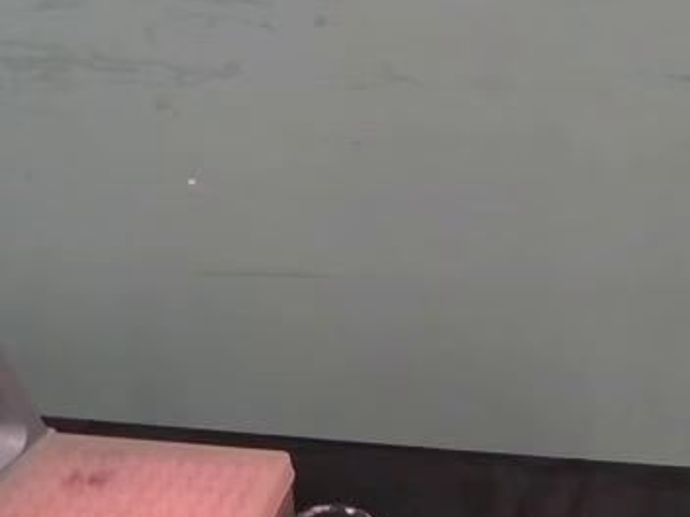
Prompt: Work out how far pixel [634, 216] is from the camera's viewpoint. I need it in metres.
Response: 0.612 m

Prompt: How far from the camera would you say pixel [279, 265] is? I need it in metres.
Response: 0.715 m

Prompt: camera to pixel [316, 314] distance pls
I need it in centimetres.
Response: 72.5 cm

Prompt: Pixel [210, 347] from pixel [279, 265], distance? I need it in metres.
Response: 0.120 m

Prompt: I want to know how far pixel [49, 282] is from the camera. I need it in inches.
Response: 30.8 in

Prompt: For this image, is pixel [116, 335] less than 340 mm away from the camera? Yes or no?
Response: no

